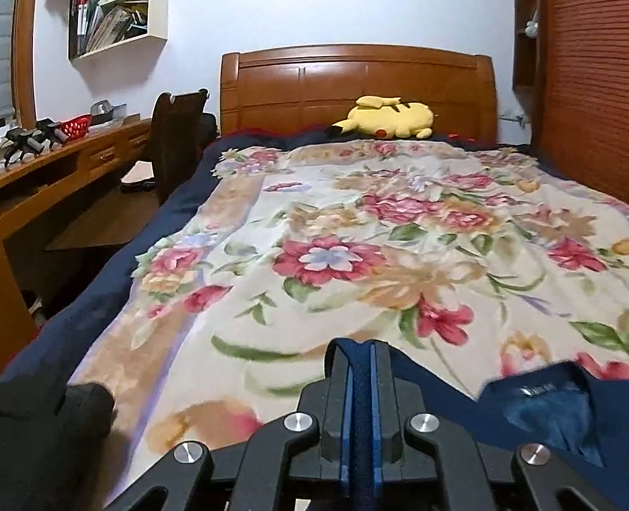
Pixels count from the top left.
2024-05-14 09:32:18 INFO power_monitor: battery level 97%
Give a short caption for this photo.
Gripper pinching navy cloth over a bed
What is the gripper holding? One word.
Fabric
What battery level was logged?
97%
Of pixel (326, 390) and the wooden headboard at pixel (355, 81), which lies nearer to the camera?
Pixel (326, 390)
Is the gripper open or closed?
Closed on the fabric
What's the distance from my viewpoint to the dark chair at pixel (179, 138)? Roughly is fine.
Around 117 cm
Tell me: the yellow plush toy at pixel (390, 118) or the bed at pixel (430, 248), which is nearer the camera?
The bed
